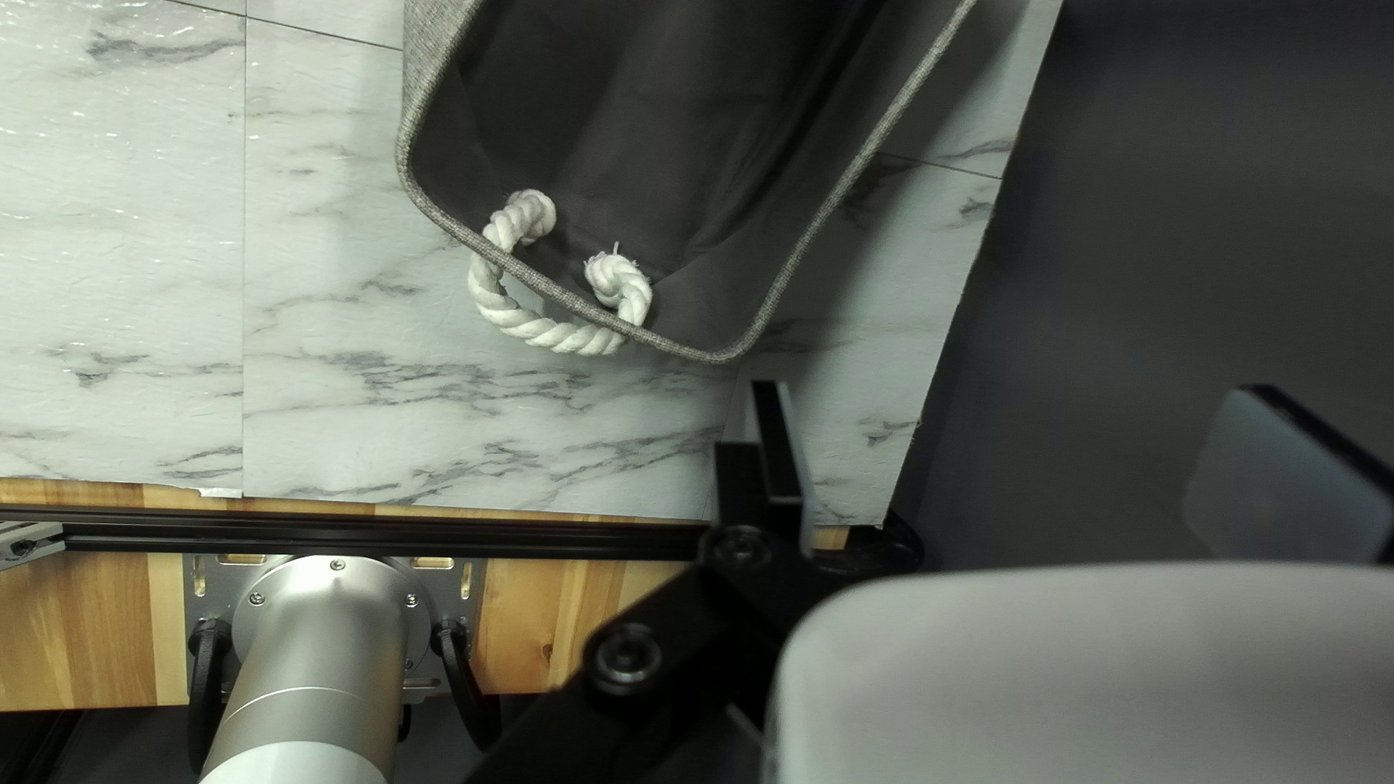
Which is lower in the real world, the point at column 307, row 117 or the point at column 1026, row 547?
The point at column 307, row 117.
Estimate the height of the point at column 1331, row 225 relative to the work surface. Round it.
8 inches.
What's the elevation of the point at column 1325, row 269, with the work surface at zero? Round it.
8 inches.
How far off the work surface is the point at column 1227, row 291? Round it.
6 inches.
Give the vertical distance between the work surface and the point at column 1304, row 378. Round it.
8 inches.
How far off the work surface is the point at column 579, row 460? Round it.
0 inches.
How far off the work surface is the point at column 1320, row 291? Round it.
8 inches.
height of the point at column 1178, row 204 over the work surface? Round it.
5 inches.
